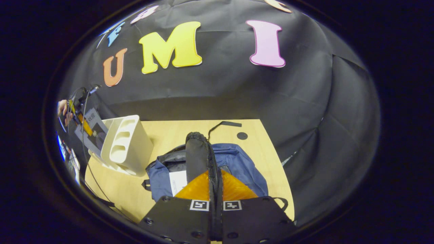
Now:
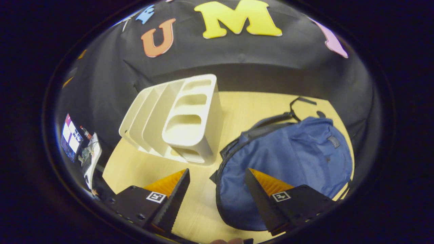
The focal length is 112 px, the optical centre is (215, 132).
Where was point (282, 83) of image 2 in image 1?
[205, 111]
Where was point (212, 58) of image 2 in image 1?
[147, 93]
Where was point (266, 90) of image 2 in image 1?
[192, 118]
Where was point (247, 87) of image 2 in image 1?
[176, 117]
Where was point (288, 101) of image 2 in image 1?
[211, 126]
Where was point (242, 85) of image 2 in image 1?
[172, 115]
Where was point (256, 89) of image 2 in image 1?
[184, 118]
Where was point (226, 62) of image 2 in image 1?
[157, 96]
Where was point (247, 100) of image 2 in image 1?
[173, 129]
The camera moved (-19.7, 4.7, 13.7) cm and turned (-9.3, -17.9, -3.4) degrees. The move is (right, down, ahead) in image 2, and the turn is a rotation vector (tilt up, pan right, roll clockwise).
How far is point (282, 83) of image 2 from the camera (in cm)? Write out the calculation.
Match in image 1: (205, 111)
Lens distortion: too large to triangulate
Depth ≈ 44.6 cm
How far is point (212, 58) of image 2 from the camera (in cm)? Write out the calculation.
Match in image 1: (147, 93)
Lens distortion: too large to triangulate
Depth ≈ 46.5 cm
